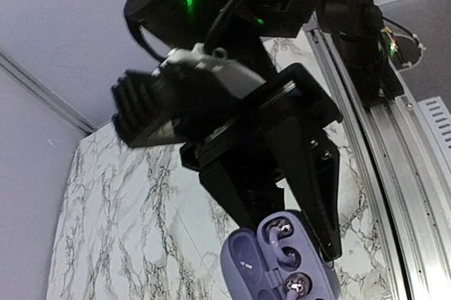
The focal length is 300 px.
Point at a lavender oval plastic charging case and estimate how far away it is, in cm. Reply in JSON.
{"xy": [258, 281], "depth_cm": 14.2}
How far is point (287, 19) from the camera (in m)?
0.221
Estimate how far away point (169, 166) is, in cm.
53.6
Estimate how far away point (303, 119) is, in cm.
15.5
